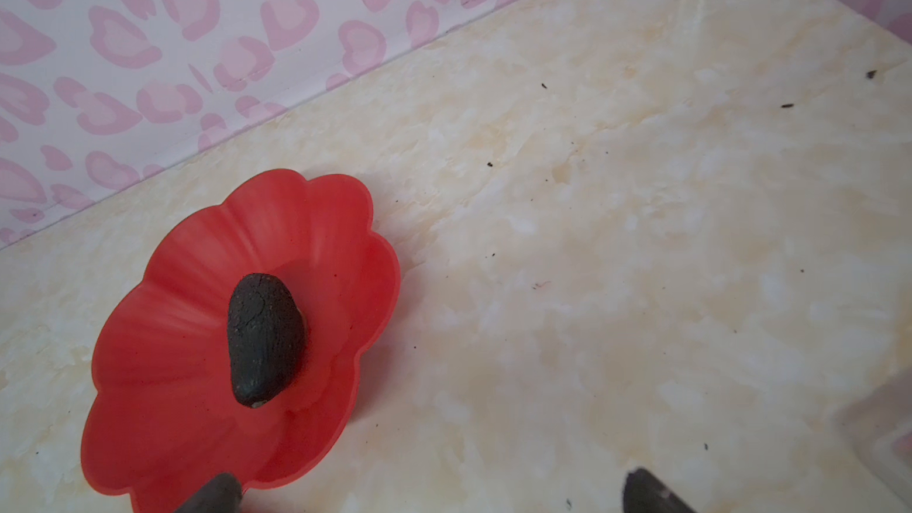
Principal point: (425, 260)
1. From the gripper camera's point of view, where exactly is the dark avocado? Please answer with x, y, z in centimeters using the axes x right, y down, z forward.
-11.2, 3.3, 27.1
